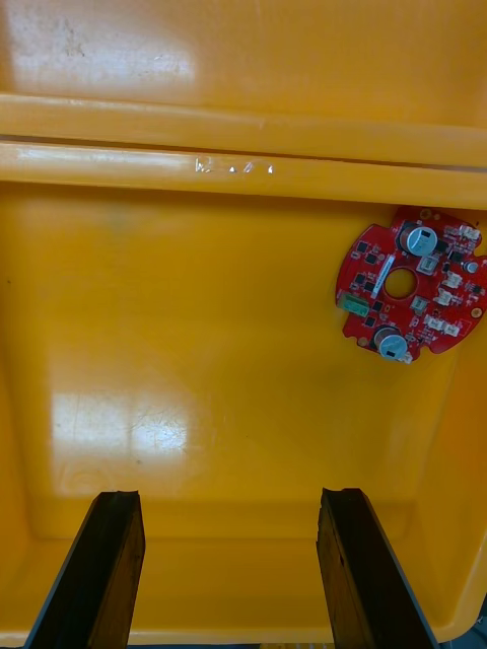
The point at <16, 87> is how far from the camera?

20.4 cm

Judge whether the point at <166, 474> lies more than 20 cm away from the camera. Yes or no?

yes

I want to know how far the point at <154, 321> is from the camera.

25.1 cm

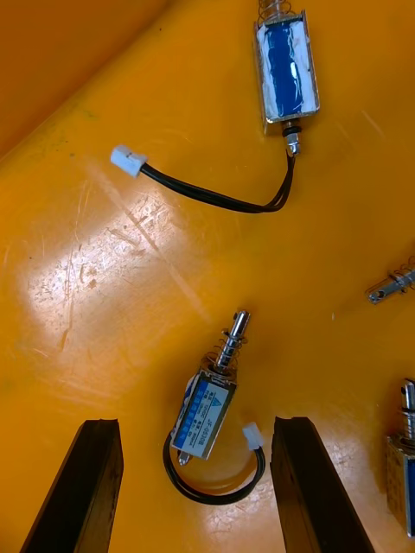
The point at <127, 291> is how far from the camera?

12.7 cm

Judge whether the point at <69, 255> lies more than 20 cm away from the camera. Yes or no?

no

I want to know how far the point at <60, 391> is from the camera.

13.5 cm

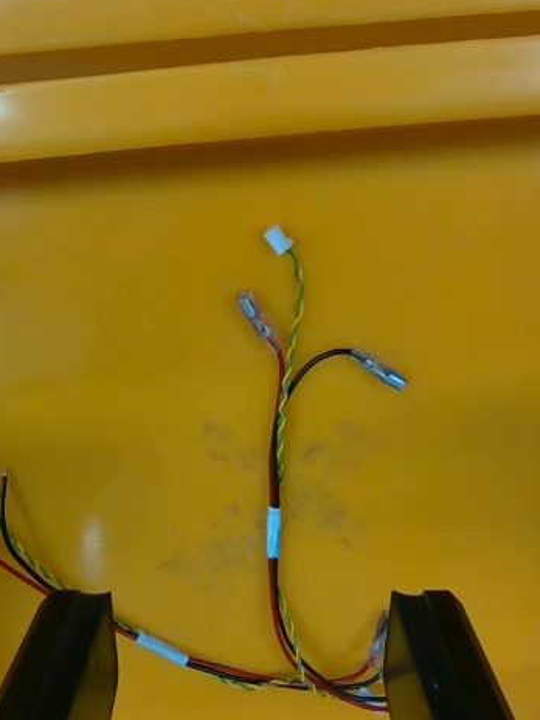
The point at <180, 345> is how far from the camera?

21.0 cm

Judge whether the point at <436, 418> lies more than 9 cm away from the camera. Yes or no?

yes

I want to know how far the point at <334, 242> is from the camera.

19.6 cm

